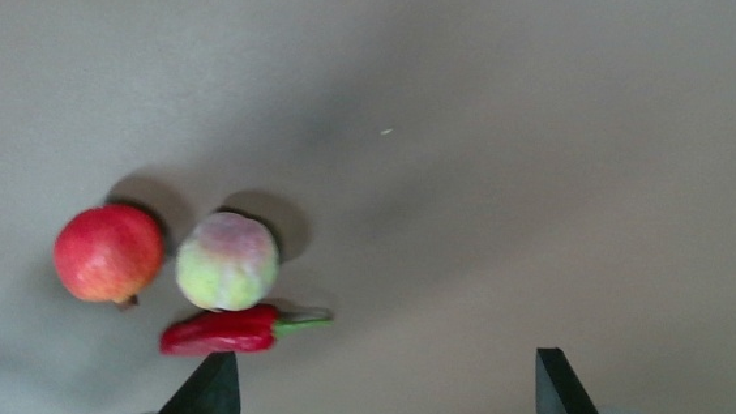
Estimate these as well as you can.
gap fingertips the red fruit at column 108, row 254 (cm): 31.7
